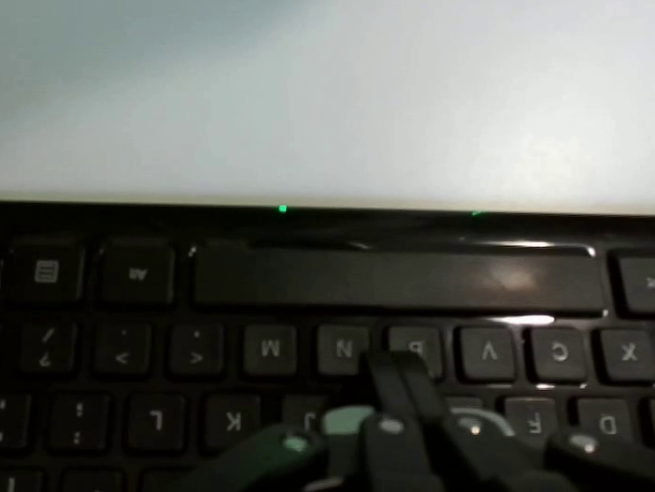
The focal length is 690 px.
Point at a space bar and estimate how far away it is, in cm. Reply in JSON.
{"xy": [397, 280], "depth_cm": 18.5}
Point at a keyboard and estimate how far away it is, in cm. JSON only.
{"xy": [269, 351], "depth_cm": 17.7}
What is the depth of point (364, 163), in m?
0.213
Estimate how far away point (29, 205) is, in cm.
19.2
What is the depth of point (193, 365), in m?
0.175
